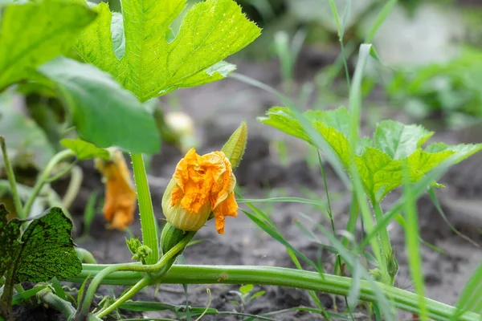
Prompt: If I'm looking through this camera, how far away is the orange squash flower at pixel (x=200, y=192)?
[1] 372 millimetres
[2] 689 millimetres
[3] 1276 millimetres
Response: 2

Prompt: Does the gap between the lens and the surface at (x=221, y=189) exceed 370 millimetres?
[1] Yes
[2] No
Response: 1

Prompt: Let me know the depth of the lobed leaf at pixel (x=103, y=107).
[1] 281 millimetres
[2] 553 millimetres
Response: 2

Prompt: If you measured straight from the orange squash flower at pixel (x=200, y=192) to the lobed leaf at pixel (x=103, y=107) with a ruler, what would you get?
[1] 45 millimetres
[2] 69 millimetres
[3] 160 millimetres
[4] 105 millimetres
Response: 3

